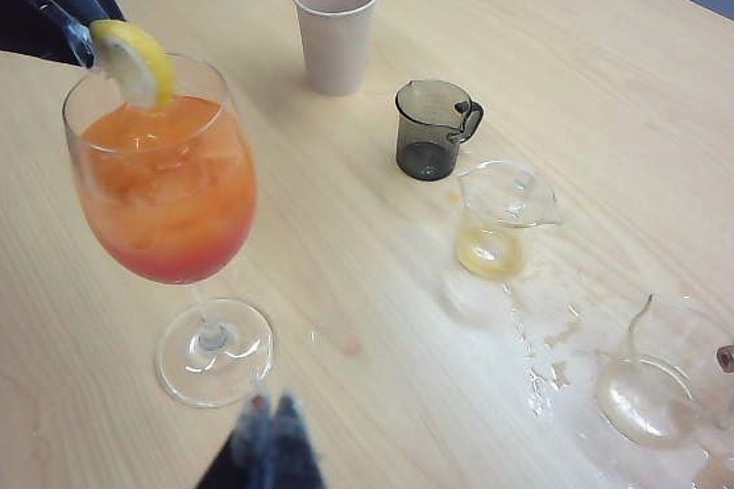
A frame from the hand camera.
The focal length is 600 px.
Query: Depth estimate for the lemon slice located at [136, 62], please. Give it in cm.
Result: 24.7 cm
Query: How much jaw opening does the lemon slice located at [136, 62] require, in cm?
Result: 2.4 cm
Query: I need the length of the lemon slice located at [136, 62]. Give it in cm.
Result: 4.2 cm
